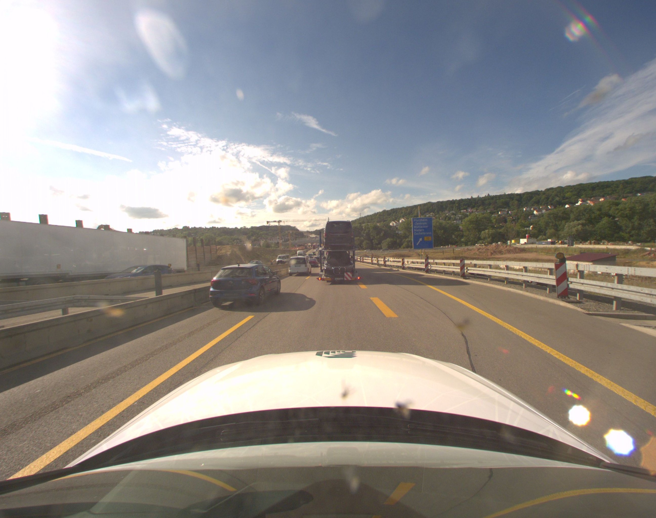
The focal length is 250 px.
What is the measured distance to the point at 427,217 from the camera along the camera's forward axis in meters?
23.3

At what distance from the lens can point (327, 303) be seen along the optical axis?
8.35 m

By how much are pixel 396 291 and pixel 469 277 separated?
6.27 meters

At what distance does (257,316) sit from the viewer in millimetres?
6949

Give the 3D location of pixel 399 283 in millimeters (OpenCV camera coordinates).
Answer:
(3677, 1442, 13557)

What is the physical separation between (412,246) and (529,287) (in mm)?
13417

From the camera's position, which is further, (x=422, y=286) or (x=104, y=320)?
(x=422, y=286)

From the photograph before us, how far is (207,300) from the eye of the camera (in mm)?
9549

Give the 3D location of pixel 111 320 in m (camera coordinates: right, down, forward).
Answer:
(-5.00, 1.41, 5.54)

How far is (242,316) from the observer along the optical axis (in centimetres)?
696

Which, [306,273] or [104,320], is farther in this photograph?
[306,273]

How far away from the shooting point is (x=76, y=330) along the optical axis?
478 cm

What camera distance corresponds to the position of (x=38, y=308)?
6.18 m

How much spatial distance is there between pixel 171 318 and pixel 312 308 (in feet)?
13.3

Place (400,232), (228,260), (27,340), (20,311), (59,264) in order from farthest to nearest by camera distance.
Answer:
1. (228,260)
2. (400,232)
3. (59,264)
4. (20,311)
5. (27,340)

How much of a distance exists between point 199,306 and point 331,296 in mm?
4735

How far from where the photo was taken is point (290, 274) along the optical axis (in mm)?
22692

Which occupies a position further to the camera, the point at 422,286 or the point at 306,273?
the point at 306,273

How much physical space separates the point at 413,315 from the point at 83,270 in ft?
69.3

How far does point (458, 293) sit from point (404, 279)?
5845mm

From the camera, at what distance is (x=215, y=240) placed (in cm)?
5484

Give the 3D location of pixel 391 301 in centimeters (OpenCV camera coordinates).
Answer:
(201, 147, 842)

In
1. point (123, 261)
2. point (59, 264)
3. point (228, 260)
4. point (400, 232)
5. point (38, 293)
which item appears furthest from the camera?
point (228, 260)
